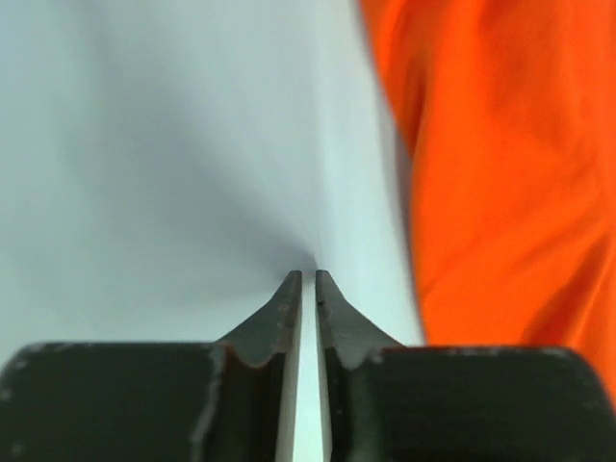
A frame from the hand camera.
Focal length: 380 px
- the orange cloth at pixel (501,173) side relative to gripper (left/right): Right
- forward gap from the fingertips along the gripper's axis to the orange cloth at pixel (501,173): 3cm
